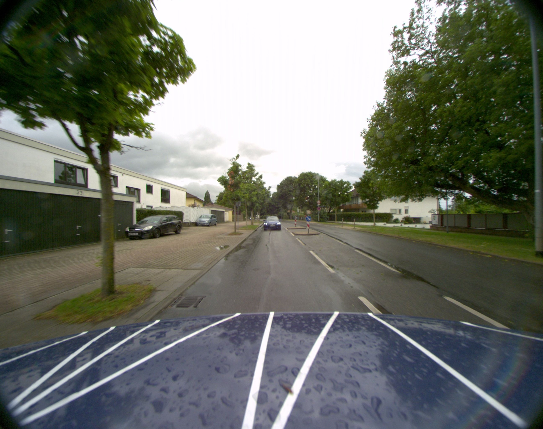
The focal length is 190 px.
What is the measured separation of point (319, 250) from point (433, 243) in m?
5.59

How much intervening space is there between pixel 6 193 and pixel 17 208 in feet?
2.13

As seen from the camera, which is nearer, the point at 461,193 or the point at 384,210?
the point at 461,193

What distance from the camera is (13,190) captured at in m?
7.13

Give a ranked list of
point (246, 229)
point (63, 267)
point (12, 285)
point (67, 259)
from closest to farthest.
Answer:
point (12, 285)
point (63, 267)
point (67, 259)
point (246, 229)

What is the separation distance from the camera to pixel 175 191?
102 ft

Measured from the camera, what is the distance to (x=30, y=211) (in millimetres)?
7719

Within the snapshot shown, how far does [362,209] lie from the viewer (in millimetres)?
40880

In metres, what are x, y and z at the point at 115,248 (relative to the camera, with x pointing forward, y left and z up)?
(8.82, 7.25, -1.48)

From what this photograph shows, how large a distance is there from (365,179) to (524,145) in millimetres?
16023

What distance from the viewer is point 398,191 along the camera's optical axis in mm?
14727

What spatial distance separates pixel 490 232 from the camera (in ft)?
51.8

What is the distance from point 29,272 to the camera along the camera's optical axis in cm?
518

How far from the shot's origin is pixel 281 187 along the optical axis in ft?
203

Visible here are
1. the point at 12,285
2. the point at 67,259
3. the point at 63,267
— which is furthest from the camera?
the point at 67,259

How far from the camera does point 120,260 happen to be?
6.79m

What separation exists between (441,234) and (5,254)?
25954 millimetres

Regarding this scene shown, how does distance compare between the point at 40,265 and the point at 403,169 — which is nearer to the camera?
the point at 40,265

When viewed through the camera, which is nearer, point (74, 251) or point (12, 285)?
point (12, 285)

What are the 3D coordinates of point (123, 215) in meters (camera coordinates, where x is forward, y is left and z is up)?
(12.47, 9.78, 0.09)

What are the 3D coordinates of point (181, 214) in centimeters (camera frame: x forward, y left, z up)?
(2023, 963, 26)

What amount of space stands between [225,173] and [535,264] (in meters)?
16.5

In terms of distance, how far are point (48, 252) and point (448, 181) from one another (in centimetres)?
2231
